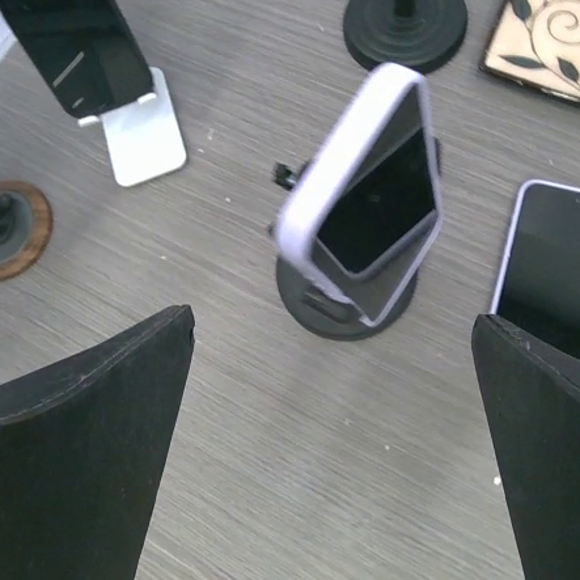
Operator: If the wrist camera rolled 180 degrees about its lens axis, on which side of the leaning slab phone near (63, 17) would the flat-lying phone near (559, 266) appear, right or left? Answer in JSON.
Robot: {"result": "left"}
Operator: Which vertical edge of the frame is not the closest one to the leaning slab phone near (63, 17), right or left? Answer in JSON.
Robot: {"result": "right"}
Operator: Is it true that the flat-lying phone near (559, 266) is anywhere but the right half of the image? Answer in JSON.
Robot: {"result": "no"}
